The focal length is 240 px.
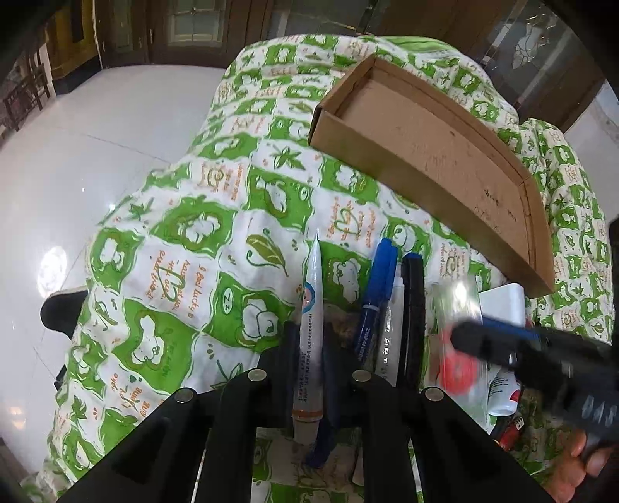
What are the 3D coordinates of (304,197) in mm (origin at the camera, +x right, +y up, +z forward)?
(-1, 43, 144)

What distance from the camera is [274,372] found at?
8.0 centimetres

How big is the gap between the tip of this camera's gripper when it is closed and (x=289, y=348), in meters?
0.037

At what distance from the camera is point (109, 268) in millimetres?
100

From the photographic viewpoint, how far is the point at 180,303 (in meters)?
0.104

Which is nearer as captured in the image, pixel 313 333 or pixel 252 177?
pixel 313 333

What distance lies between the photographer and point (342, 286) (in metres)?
0.130

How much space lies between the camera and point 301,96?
0.201 metres

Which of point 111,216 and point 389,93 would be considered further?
point 389,93

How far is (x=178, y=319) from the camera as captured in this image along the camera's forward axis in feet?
0.328

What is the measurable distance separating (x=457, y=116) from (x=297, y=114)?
0.760 feet

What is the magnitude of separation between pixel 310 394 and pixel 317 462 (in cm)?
4.4

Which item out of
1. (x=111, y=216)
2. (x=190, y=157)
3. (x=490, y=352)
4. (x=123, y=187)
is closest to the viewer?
(x=490, y=352)

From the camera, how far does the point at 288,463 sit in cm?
8.8

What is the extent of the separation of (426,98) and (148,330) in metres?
0.377

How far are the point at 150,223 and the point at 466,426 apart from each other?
173mm

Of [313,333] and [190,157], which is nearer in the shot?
[313,333]

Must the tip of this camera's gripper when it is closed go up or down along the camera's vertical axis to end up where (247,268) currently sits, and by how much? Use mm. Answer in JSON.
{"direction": "up", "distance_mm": 34}

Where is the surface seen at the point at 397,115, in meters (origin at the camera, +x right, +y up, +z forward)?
(0.103, 0.170, 0.214)

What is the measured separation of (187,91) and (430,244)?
133.3 cm

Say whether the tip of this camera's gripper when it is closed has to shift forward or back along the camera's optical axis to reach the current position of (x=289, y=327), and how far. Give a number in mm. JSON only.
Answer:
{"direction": "back", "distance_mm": 25}

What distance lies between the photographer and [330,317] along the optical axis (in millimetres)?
123

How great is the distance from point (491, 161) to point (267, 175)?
13.23 inches

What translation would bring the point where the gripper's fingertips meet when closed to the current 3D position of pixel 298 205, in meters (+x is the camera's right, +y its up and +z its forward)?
(-0.005, 0.072, 0.010)

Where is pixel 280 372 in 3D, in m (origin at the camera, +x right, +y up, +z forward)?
(-0.010, -0.039, 0.080)

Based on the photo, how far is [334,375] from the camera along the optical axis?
7.8 cm

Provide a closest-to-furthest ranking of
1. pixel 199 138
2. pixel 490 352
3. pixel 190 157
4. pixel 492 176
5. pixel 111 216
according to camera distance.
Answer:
pixel 490 352 → pixel 111 216 → pixel 190 157 → pixel 199 138 → pixel 492 176
